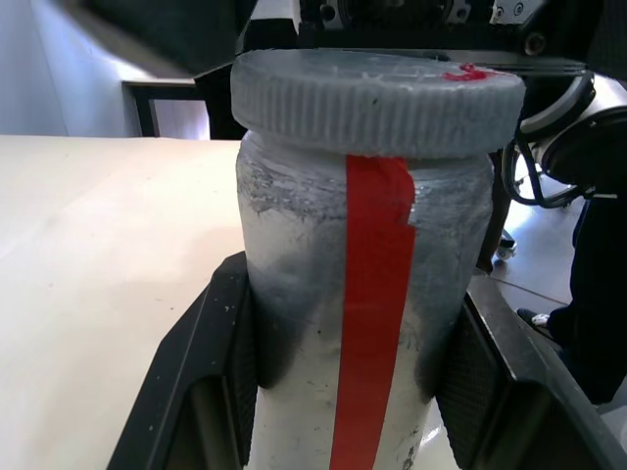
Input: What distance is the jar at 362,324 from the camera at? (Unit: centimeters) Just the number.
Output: 6.3
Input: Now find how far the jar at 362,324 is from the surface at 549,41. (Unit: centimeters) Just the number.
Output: 7.5
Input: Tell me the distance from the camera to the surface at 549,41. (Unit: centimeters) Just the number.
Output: 8.4
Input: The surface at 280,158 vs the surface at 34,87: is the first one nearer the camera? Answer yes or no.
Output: Yes.
